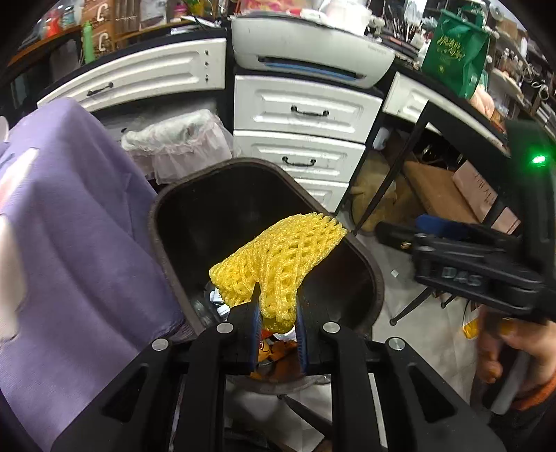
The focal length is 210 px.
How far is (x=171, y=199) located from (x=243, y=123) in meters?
0.400

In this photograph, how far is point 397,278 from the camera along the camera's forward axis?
85.2cm

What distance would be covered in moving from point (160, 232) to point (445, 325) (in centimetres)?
118.5

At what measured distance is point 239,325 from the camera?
7.9cm

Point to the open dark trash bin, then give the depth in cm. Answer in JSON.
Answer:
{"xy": [163, 222], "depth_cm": 26.3}

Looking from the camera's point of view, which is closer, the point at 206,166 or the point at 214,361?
the point at 214,361

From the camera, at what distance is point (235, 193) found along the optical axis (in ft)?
1.161

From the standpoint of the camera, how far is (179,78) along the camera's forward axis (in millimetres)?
410

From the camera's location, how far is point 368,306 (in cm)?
21.8

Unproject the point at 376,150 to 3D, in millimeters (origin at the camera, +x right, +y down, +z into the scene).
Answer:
(501, -424, 955)

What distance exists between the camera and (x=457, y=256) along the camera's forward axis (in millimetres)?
81

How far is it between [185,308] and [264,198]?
232 mm

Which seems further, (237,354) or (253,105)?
(253,105)

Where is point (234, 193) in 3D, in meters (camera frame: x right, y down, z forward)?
(-0.075, -0.068, 0.352)

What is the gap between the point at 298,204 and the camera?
304 mm

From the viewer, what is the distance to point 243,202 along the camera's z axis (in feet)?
1.232

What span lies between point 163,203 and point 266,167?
0.533 ft

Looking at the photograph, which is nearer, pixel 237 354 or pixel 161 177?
pixel 237 354
